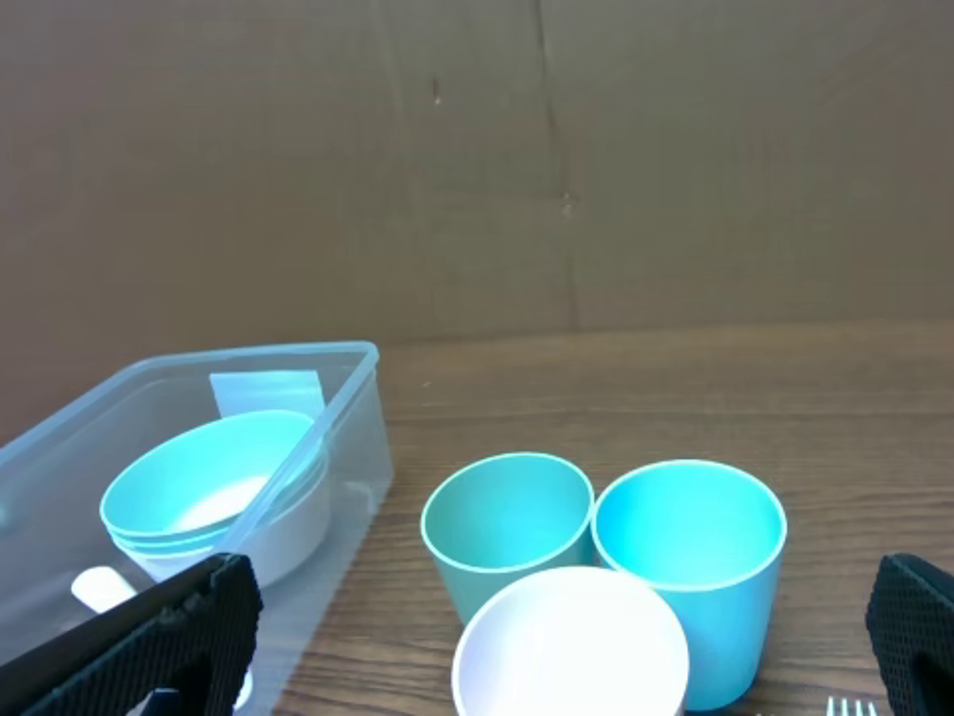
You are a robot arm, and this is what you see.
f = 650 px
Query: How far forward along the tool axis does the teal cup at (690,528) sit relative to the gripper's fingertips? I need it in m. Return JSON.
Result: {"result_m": 0.165}
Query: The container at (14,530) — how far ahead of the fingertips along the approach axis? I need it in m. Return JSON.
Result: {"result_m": 0.202}
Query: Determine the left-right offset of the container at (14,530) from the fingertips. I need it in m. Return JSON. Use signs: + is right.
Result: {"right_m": -0.295}
